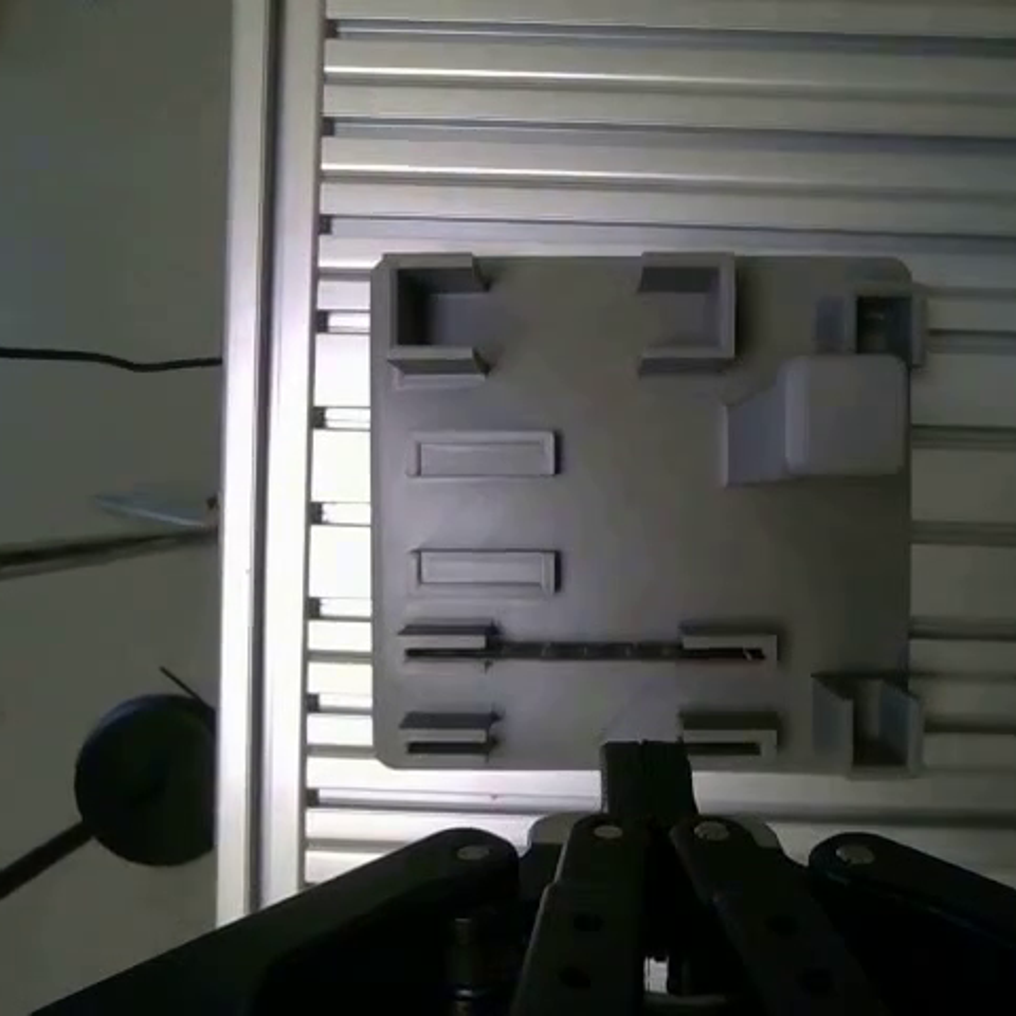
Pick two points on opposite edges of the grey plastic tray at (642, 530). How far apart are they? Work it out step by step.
Actual size ≈ 21.5 cm
Edges: (373, 513), (909, 513)
Size in pixels = 909 − 373 = 536 px
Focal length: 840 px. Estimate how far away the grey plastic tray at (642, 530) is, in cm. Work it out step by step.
Distance = focal length × actual size ÷ size in pixels = 840 × 21.5 ÷ 536 = 33.7 cm
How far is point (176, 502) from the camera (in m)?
1.144
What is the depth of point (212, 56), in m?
1.124
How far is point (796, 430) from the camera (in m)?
0.199
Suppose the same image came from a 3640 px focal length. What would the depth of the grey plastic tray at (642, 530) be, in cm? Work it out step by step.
Distance = focal length × actual size ÷ size in pixels = 3640 × 21.5 ÷ 536 = 146.0 cm
